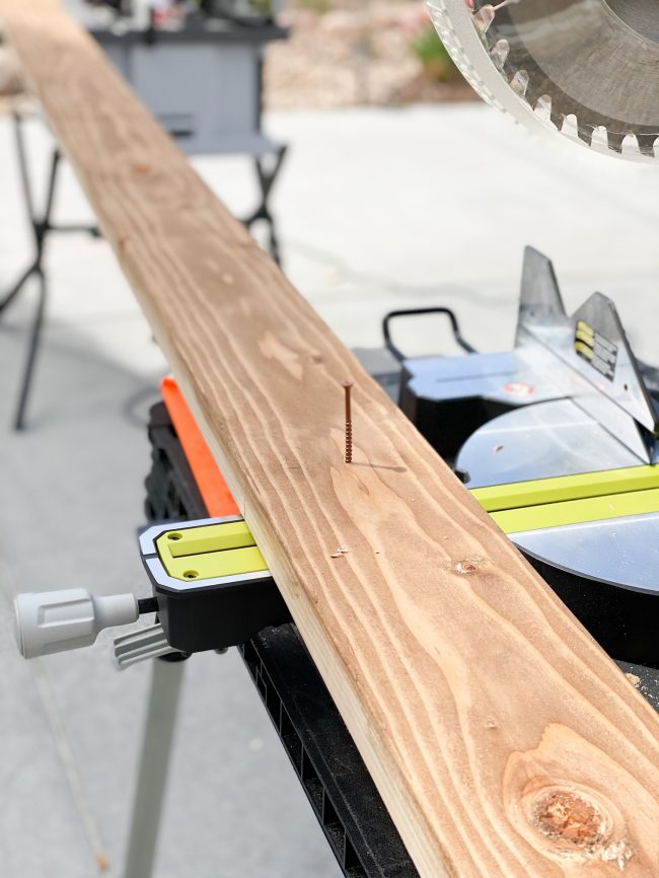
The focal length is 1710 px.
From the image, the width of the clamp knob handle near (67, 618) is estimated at 3.2 cm.
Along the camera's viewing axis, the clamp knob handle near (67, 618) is 94.1 cm out.
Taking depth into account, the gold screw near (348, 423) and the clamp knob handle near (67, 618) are 19.6 cm apart.
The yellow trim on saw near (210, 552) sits 96.5 cm from the camera.
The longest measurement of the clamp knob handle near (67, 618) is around 6.8 cm.
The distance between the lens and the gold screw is 99.2 cm.
